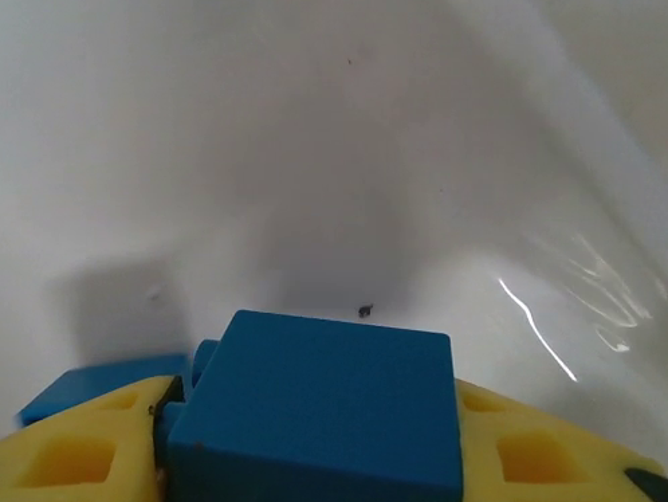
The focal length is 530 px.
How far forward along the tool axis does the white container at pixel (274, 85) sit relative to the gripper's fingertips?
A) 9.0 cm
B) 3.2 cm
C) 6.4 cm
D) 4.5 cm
D)
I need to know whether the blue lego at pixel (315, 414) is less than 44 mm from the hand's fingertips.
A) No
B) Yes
B)
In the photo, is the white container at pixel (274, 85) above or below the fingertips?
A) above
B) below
A)
